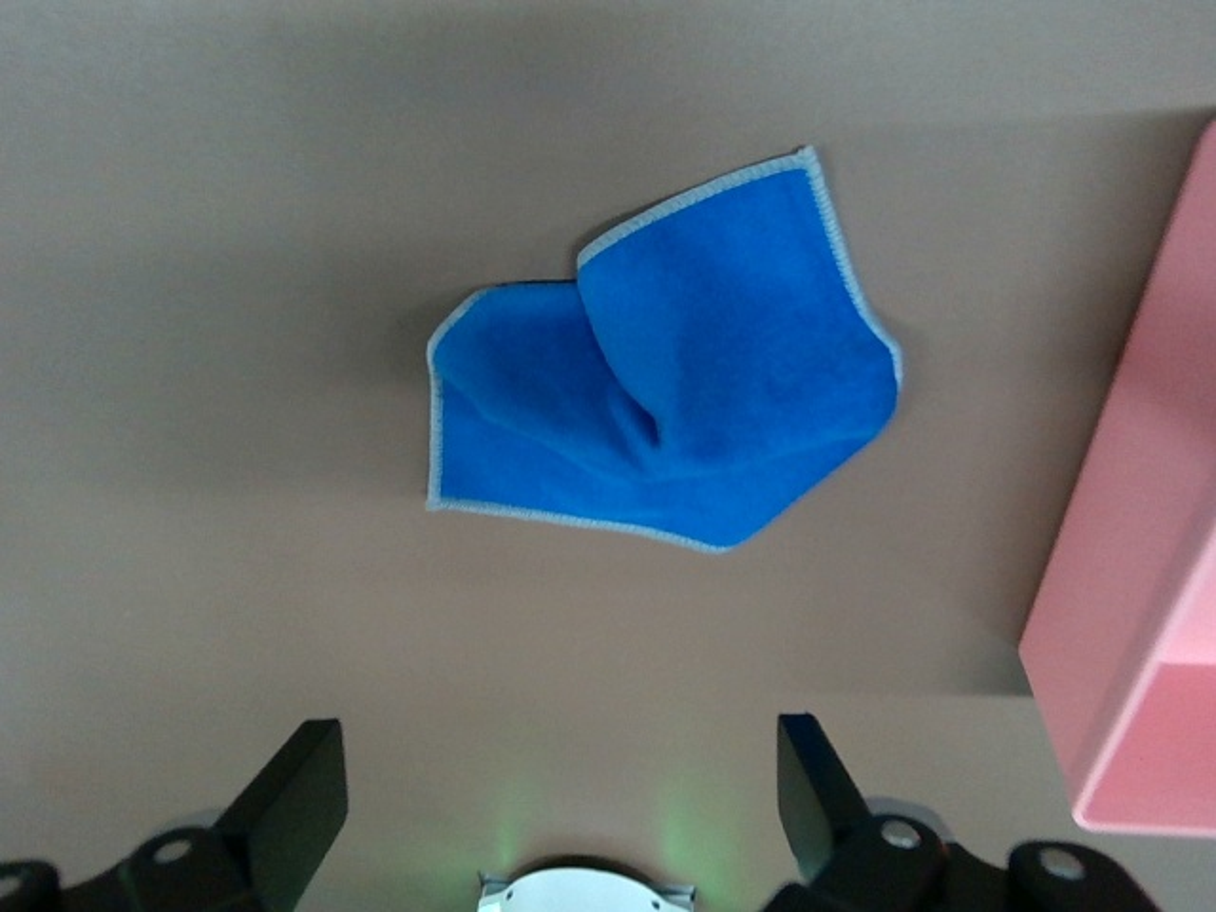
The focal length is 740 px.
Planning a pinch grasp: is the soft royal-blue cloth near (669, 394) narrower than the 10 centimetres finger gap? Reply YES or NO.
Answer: NO
